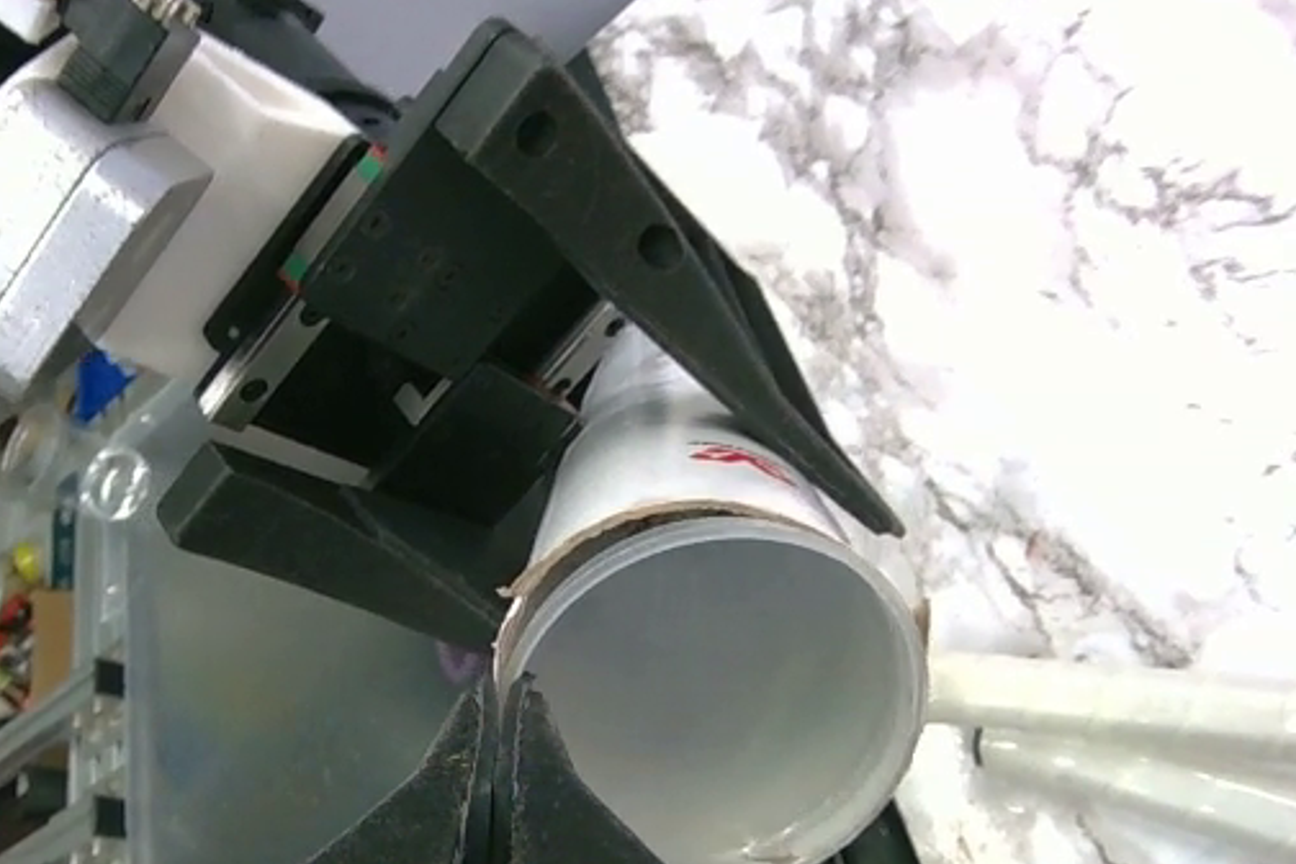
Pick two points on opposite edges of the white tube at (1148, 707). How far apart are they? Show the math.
Real span ≈ 2.6 cm
Edge pixels: (1145, 749), (1152, 670)
Apparent span = √((1152 − 1145)² + (749 − 670)²) = 79 px
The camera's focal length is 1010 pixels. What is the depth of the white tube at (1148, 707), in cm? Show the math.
Distance from the camera = focal length × real span / apparent span = 1010 × 2.6 / 79 = 33.2 cm
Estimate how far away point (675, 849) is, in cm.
17.8
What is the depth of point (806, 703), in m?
0.171
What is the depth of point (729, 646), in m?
0.170
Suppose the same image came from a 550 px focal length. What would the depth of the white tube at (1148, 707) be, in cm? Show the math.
Distance from the camera = focal length × real span / apparent span = 550 × 2.6 / 79 = 18.1 cm
